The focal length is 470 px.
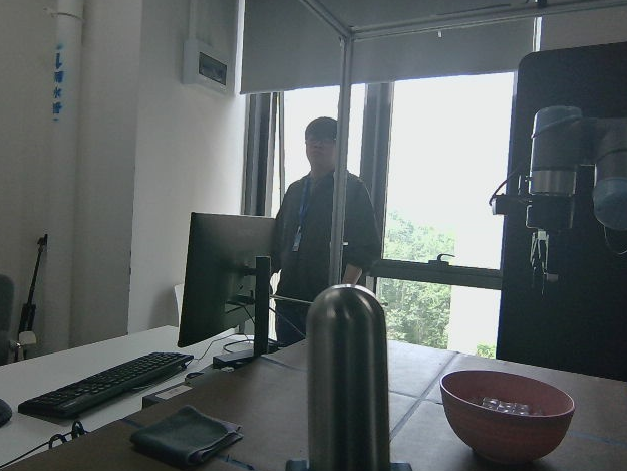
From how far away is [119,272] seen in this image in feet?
7.557

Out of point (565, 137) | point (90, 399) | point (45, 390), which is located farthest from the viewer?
point (45, 390)

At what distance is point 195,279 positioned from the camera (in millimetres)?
1089

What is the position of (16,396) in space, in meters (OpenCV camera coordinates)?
(-0.683, 0.369, 1.069)

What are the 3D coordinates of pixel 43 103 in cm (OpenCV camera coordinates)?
(-138.3, -67.4, 239.8)

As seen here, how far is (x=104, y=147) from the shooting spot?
2331mm

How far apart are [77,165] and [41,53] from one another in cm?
60.4

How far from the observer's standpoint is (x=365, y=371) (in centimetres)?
12.9

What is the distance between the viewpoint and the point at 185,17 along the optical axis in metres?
2.525

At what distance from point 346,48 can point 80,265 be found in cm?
177.8

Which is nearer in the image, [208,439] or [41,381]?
[208,439]

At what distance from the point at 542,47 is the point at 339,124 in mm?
1387

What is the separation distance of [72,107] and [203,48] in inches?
29.84

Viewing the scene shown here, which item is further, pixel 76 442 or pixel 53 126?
pixel 53 126

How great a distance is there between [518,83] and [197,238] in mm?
1803

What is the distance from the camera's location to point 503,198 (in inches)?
33.07

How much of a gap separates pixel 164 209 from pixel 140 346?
1121 millimetres

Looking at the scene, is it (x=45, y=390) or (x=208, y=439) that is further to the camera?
(x=45, y=390)

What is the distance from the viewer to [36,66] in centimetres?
239.4

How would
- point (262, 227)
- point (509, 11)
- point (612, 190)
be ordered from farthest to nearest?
point (262, 227), point (509, 11), point (612, 190)

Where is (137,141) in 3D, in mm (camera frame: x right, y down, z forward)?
(-851, -457, 2272)

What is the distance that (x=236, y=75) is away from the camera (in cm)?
294.8

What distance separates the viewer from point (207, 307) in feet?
3.805
